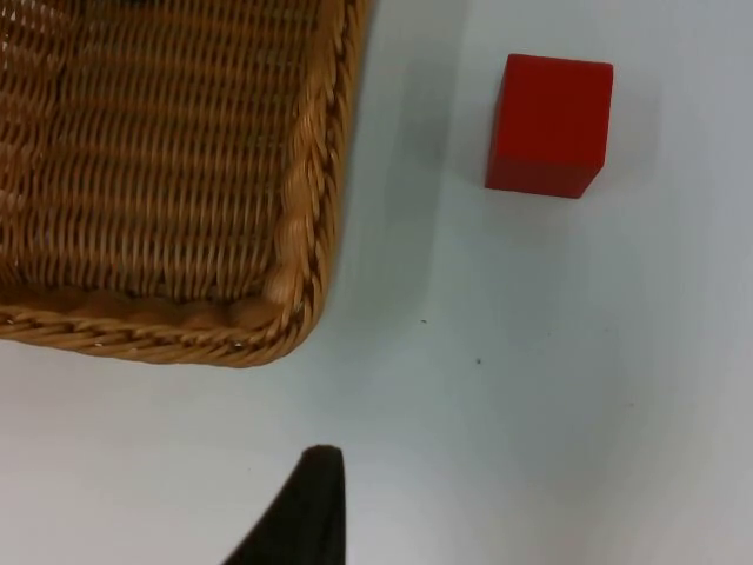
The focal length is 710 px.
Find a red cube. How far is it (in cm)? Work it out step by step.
Position in the image: (550, 124)
Edge pixels: (543, 194), (557, 58)
Apparent span = √((557 - 543)² + (194 - 58)²) = 137 px
Real span ≈ 6.6 cm
Depth = focal length · real span / apparent span = 710 · 6.6 / 137 = 34.2 cm
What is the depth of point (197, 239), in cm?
37.4
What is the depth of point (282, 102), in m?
0.387
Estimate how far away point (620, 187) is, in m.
0.375
